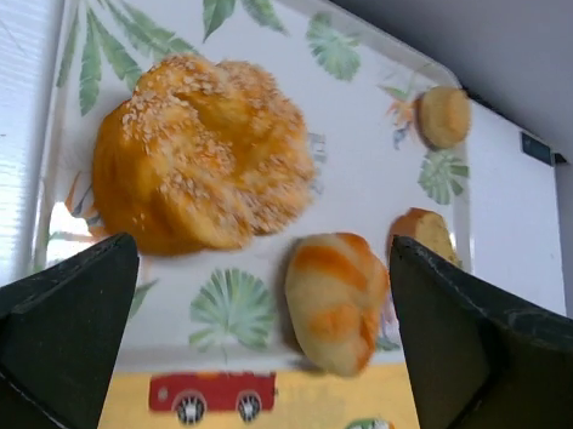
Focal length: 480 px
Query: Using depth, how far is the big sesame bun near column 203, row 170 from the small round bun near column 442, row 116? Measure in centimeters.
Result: about 32.7 centimetres
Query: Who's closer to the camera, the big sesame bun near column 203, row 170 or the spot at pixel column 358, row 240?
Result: the big sesame bun near column 203, row 170
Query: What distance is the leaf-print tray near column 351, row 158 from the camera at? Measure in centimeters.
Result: about 43.9 centimetres
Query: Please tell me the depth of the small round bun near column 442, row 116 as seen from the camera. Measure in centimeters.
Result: about 49.5 centimetres
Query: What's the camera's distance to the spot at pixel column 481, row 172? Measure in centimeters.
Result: about 60.3 centimetres
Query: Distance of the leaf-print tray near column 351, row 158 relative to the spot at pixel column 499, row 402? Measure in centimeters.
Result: about 37.3 centimetres
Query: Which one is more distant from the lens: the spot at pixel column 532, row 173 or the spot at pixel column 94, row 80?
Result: the spot at pixel column 532, row 173
